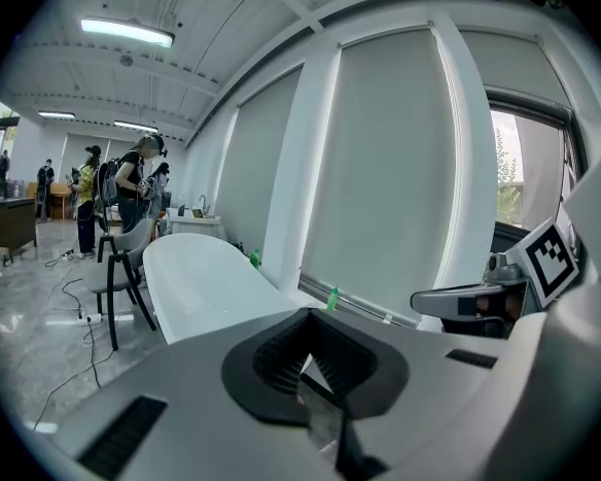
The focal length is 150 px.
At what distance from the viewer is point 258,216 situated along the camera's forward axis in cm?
134.6

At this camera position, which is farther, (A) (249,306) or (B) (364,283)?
(A) (249,306)

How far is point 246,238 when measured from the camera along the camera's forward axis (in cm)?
147.8

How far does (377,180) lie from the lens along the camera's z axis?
2.382ft

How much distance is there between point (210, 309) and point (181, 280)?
30.9cm

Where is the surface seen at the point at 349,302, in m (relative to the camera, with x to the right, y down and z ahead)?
(0.313, 0.403, 0.945)

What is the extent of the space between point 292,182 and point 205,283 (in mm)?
1011

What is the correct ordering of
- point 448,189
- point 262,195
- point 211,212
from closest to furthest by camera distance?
point 448,189 → point 262,195 → point 211,212

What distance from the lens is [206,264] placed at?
1.146 m

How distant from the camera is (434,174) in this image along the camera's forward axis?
1.788ft

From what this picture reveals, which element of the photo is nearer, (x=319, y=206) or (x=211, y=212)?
(x=319, y=206)

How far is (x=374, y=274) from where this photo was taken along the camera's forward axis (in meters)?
0.750

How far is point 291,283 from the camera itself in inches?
40.83

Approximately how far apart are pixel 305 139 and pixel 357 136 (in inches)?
12.36

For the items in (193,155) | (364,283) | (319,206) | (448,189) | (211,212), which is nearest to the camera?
(448,189)

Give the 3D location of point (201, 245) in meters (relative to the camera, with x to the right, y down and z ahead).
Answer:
(-0.816, 0.048, 1.162)

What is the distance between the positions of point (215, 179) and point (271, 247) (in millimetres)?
1694

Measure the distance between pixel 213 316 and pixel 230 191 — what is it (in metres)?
1.385

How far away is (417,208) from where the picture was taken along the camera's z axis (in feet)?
2.003

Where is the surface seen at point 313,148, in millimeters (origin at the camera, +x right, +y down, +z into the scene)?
(77, -568, 870)

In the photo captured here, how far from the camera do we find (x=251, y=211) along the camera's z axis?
142.2 cm

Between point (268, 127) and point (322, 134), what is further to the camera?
point (268, 127)

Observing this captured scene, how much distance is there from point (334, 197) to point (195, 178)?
2.830 meters
